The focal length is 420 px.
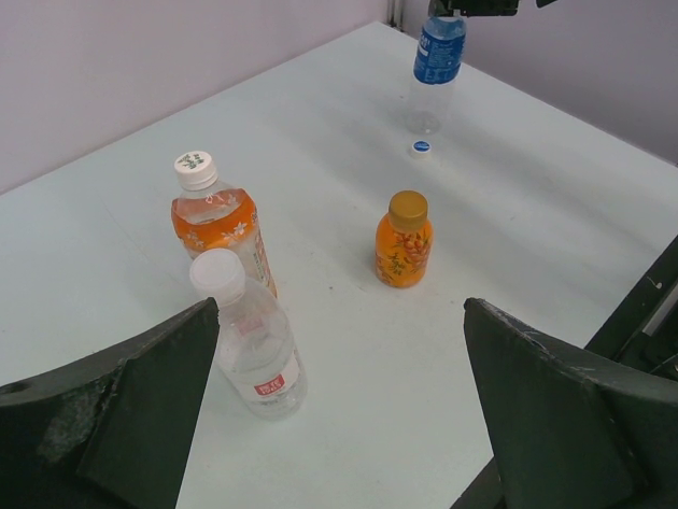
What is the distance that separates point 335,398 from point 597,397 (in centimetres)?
38.3

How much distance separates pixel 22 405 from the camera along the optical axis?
61 millimetres

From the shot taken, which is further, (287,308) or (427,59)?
(427,59)

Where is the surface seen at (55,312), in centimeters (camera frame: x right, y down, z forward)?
(-33.7, 6.9, 49.9)

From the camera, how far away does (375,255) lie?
0.54 meters

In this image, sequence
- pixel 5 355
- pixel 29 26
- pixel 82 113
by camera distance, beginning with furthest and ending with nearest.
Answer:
pixel 82 113 > pixel 29 26 > pixel 5 355

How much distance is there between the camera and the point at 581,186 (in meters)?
0.60

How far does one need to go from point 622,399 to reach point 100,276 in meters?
0.58

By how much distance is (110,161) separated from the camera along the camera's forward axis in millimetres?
658

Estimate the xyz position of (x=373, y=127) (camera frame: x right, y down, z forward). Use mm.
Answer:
(58, -209, 691)

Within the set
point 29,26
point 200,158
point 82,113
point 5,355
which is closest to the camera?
point 200,158

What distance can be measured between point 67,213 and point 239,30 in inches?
16.39

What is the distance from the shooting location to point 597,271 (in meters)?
0.52

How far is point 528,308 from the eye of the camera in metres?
0.48

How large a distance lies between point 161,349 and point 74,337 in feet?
1.51

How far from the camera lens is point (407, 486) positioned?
380 mm

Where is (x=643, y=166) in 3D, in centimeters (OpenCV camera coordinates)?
(46.0, -13.4, 62.4)

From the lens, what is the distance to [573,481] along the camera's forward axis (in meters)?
0.08

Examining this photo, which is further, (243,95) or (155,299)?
(243,95)

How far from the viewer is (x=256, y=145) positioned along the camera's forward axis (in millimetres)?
670

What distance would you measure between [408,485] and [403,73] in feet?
2.25

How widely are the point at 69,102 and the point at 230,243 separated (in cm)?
45.2

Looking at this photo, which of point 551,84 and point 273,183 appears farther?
point 551,84
